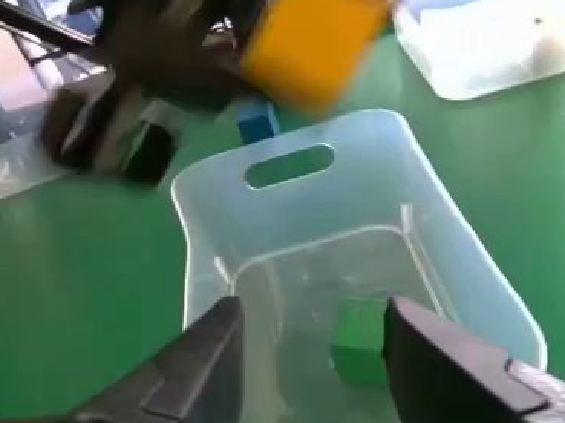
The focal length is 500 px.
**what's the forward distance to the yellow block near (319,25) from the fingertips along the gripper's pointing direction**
5.2 cm

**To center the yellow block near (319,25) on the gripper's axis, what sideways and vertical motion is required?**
0.2 cm to the right; 6.1 cm up

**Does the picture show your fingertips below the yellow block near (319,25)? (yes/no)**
yes

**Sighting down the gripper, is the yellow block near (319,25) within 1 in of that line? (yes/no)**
no

